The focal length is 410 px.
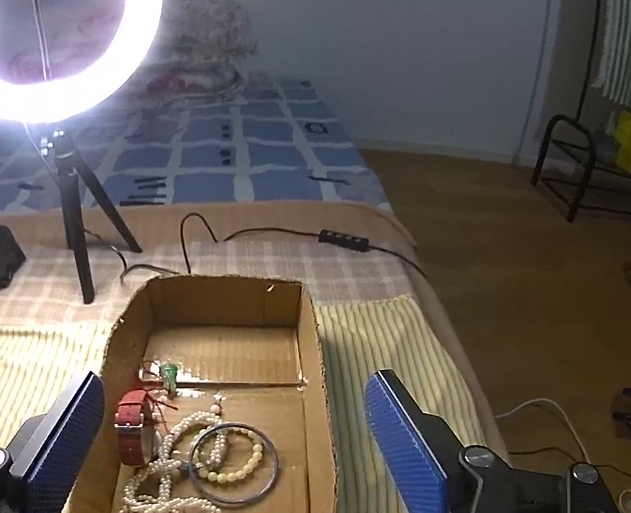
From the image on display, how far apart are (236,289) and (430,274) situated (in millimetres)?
835

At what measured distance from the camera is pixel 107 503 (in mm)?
236

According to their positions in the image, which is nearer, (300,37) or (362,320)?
(362,320)

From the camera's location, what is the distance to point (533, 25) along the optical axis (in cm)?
151.7

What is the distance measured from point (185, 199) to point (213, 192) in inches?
2.13

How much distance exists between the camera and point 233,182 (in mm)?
737

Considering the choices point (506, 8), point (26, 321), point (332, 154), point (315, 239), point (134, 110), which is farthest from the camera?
point (506, 8)

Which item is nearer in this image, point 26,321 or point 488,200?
point 26,321

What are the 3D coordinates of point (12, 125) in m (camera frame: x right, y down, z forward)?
(-0.929, -0.431, 0.968)

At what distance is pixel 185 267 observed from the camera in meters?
0.500

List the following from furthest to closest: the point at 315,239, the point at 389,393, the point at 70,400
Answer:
the point at 315,239
the point at 389,393
the point at 70,400

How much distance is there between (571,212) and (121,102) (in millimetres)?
1755

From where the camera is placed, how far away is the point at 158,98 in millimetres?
1059

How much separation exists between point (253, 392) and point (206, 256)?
0.226m

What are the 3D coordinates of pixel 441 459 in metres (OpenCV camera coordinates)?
(0.030, 0.045, 0.081)

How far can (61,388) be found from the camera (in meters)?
0.325

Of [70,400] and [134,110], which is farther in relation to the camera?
[134,110]

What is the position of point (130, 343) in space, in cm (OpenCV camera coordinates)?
(-17.1, 8.2, 34.6)

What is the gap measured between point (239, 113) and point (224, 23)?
26.7 cm

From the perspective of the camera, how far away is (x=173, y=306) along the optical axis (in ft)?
1.308

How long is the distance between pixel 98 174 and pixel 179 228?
31.1cm

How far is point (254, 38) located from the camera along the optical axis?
1043 mm

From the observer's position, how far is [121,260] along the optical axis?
49.9cm
